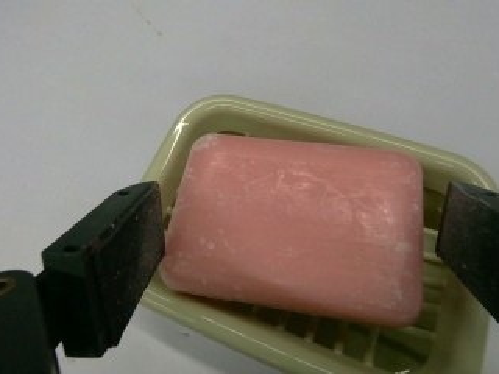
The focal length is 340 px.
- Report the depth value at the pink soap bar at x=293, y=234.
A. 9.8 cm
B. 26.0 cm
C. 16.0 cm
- A
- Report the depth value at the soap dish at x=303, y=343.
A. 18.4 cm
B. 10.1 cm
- B
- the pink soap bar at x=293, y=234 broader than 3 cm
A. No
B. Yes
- B
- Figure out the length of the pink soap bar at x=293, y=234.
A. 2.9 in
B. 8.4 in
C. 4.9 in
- A
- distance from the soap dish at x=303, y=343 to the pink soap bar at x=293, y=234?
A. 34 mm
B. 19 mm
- A
